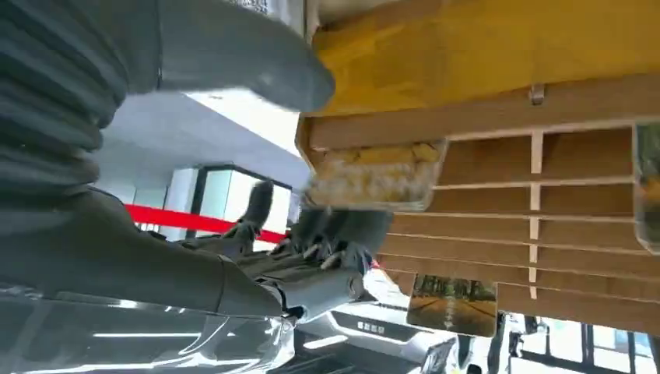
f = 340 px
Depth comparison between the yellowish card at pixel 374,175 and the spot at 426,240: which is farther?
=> The spot at 426,240.
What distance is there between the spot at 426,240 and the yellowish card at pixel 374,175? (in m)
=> approx 0.094 m
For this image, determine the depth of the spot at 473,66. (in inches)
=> Close to 5.1 in.
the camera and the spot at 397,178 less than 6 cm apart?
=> No
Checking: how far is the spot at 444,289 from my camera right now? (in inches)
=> It's roughly 8.8 in from the lens.
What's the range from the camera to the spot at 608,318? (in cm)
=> About 20.3 cm.
